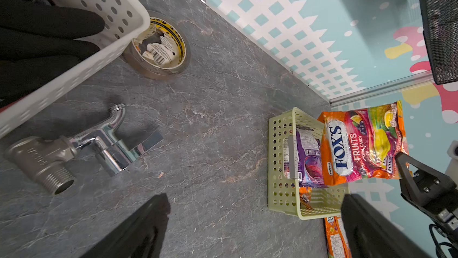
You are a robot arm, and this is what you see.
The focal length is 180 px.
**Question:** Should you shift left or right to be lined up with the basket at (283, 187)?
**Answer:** Right

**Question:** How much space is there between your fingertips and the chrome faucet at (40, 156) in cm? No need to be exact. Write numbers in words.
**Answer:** Twenty centimetres

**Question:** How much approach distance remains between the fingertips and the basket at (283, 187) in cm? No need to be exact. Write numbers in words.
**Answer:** Twenty centimetres

